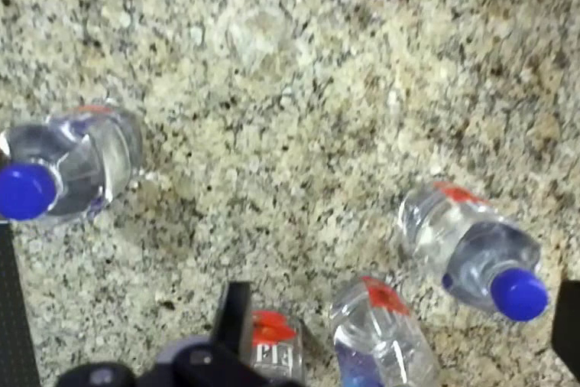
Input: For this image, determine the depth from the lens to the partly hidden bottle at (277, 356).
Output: roughly 0.442 m
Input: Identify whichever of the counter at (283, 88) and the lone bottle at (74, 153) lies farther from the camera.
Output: the counter
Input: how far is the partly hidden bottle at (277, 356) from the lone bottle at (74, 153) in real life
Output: roughly 0.213 m
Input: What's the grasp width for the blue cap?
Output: roughly 0.031 m
